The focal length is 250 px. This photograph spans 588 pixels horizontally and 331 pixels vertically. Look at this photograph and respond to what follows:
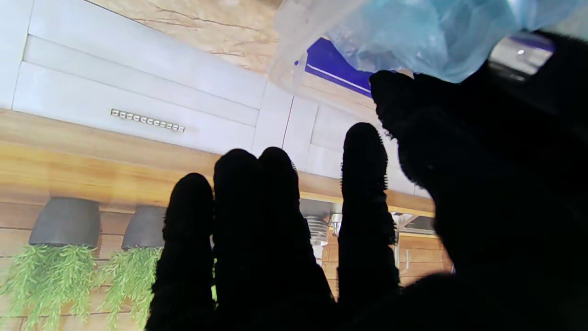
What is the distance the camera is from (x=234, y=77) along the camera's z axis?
1.093ft

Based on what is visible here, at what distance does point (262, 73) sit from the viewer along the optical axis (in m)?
0.32

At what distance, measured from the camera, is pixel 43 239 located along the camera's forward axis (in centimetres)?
25.9

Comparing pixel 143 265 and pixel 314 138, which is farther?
pixel 314 138

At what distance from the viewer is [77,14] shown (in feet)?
0.83

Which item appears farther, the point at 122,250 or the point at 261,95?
the point at 261,95

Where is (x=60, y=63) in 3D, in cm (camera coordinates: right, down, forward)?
(-24.5, -10.7, 26.0)

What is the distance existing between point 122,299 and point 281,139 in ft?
0.95

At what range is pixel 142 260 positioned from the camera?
0.988ft

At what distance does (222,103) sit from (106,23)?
0.15m

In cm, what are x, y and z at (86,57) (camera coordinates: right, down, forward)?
(-22.5, -11.6, 26.8)

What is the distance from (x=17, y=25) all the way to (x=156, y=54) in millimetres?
122

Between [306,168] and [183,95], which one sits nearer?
[183,95]

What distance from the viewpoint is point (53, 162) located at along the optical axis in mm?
267

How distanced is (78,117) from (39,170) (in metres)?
0.07

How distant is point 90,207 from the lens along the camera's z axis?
282 mm

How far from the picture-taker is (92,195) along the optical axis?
0.932 ft
